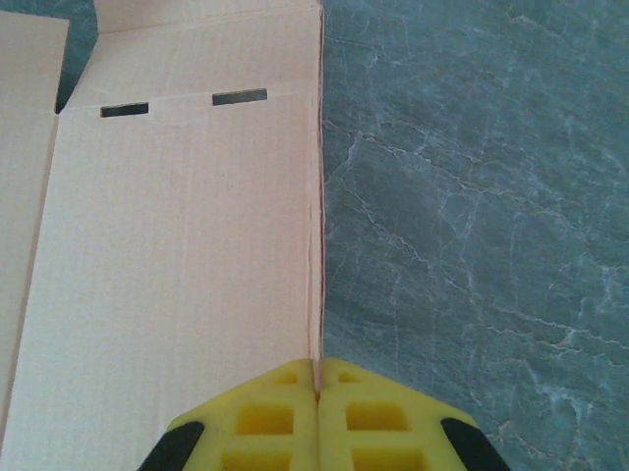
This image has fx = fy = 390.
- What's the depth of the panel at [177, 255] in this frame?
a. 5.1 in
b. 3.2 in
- a
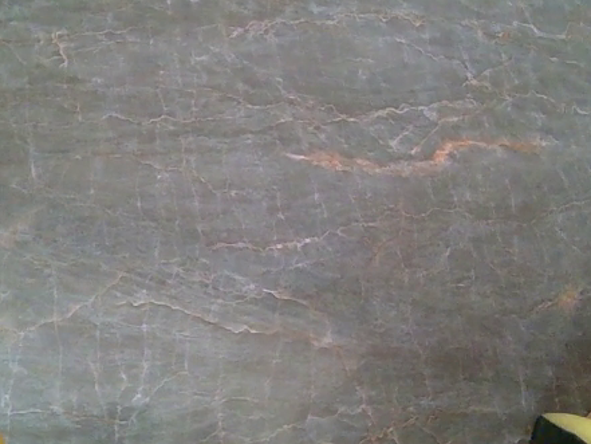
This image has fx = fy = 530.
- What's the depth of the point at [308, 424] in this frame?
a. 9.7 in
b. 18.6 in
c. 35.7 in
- a
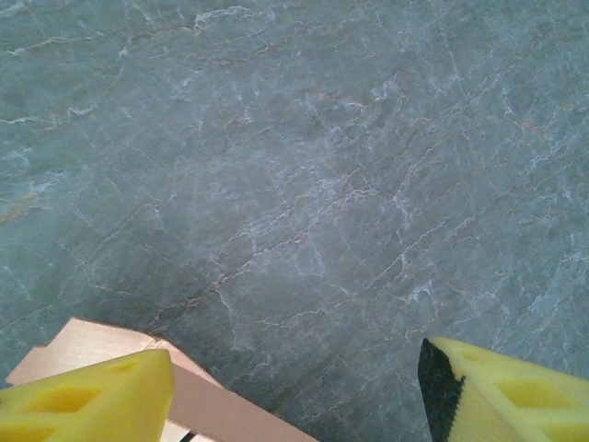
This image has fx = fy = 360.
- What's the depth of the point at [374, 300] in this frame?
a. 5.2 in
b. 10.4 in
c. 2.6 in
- b
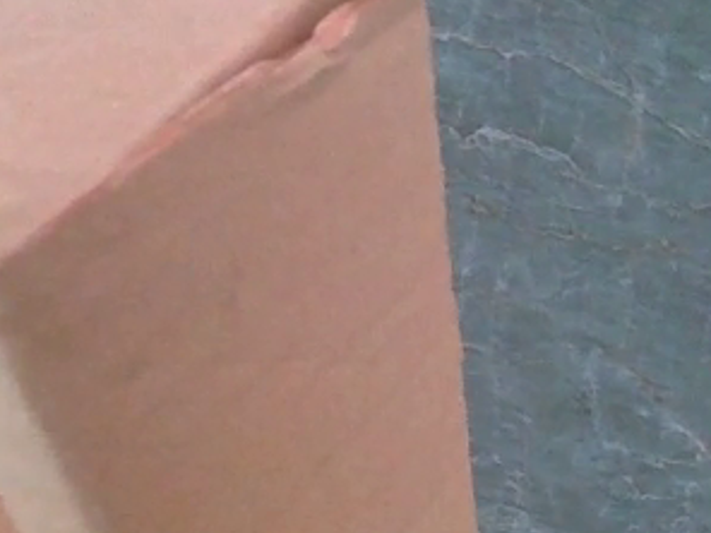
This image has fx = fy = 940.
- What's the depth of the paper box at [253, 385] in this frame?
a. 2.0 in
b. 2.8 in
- b
